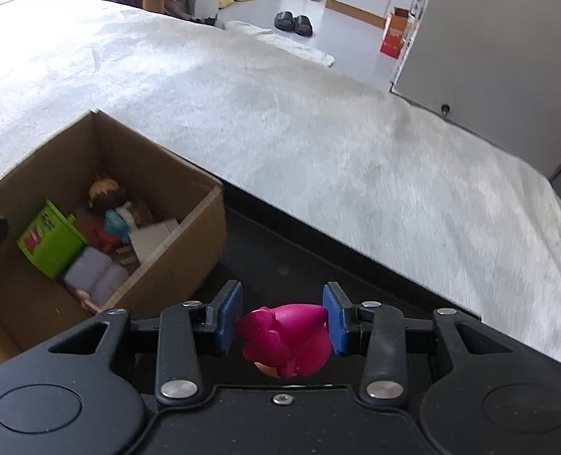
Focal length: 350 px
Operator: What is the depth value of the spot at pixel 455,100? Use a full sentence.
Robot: From the lens, the spot at pixel 455,100 is about 138.1cm away.
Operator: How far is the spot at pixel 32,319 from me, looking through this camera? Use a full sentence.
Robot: The camera depth at the spot at pixel 32,319 is 23.9cm.
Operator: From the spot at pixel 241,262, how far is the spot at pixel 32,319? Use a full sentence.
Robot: The Euclidean distance from the spot at pixel 241,262 to the spot at pixel 32,319 measures 20.4cm.
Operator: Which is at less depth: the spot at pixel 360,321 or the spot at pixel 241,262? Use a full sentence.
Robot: Comparing the spot at pixel 360,321 and the spot at pixel 241,262, the smaller distance from the camera belongs to the spot at pixel 360,321.
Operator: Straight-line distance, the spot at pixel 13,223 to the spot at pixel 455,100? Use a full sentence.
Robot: distance from the spot at pixel 13,223 to the spot at pixel 455,100 is roughly 164.8cm
